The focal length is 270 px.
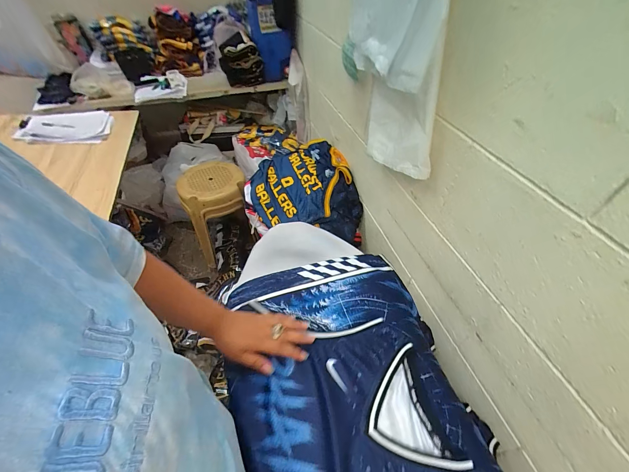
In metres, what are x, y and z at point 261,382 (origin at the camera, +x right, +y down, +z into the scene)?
(-0.085, 0.237, 0.439)

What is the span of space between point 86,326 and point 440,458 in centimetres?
45.1

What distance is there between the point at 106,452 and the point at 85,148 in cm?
149.3

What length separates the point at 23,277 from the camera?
0.486ft

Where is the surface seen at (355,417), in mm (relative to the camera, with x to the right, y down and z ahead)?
(61, 271, 406)

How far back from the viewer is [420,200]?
0.667 m

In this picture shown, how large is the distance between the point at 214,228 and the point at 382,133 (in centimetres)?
118.5

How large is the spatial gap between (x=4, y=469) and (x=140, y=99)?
5.476 feet

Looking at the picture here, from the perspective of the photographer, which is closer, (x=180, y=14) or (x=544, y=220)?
(x=544, y=220)

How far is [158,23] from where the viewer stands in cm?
143.3

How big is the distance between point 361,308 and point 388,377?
130 mm

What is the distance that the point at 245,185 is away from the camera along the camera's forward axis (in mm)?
1257

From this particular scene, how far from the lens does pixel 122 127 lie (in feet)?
4.103

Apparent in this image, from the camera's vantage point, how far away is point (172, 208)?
1611 millimetres

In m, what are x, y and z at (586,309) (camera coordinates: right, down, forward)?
(0.360, 0.098, 0.361)

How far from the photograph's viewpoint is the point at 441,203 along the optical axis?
1.945 ft

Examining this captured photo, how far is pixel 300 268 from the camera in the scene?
60.4cm

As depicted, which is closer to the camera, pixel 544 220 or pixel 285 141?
pixel 544 220

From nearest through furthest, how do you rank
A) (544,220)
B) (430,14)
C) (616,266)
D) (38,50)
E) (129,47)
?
1. (616,266)
2. (544,220)
3. (430,14)
4. (38,50)
5. (129,47)

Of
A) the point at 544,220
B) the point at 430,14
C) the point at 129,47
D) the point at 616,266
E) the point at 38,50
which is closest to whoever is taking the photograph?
the point at 616,266

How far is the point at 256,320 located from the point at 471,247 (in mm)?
441

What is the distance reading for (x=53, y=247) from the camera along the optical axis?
0.591 ft

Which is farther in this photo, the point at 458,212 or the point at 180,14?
the point at 180,14
